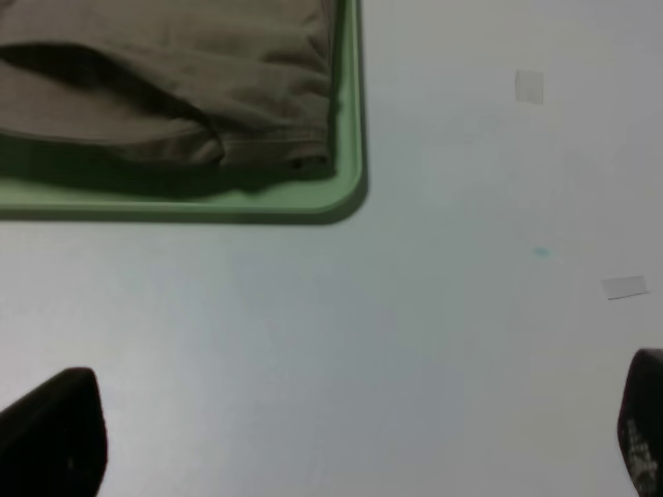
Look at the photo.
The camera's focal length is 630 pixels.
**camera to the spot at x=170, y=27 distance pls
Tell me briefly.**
The camera depth at the spot at x=170, y=27 is 0.389 m.

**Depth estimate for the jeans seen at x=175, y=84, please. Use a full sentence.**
The camera sees the jeans seen at x=175, y=84 at a depth of 0.362 m.

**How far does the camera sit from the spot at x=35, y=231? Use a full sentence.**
From the viewpoint of this photo, the spot at x=35, y=231 is 0.376 m away.

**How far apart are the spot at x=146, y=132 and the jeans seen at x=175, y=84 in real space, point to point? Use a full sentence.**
Between the spot at x=146, y=132 and the jeans seen at x=175, y=84, the distance is 0.032 m.

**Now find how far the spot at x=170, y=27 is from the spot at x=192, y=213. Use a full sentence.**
The distance separating the spot at x=192, y=213 and the spot at x=170, y=27 is roughly 0.115 m.

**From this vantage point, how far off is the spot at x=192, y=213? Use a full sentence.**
The estimated depth of the spot at x=192, y=213 from the camera is 0.386 m.

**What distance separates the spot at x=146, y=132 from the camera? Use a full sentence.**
Seen from the camera, the spot at x=146, y=132 lies at a depth of 0.368 m.

